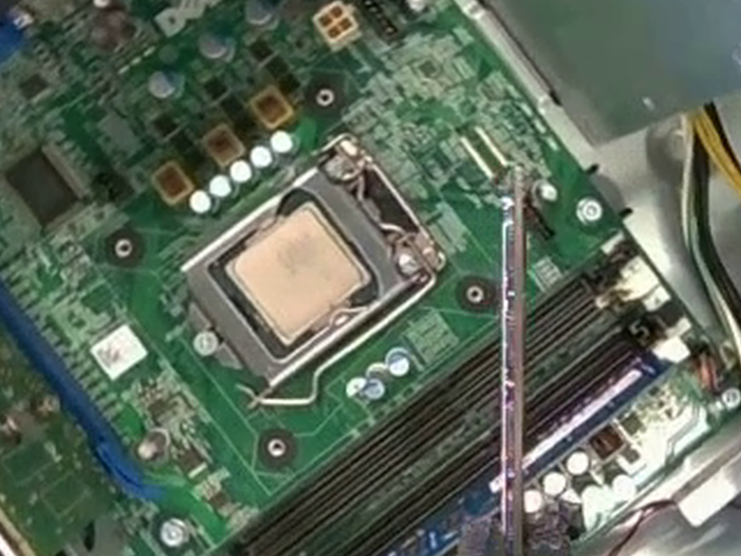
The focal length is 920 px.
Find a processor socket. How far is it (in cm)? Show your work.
Pixel: (335, 257)
Opposite edges: (222, 343), (402, 199)
Apparent size = sqrt((402 - 222)^2 + (343 - 199)^2) = 231 px
True size ≈ 6.8 cm
Distance = focal length * true size / apparent size = 920 * 6.8 / 231 = 27.1 cm
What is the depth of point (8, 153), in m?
0.27
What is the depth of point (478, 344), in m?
0.28
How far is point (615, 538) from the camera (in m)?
0.29
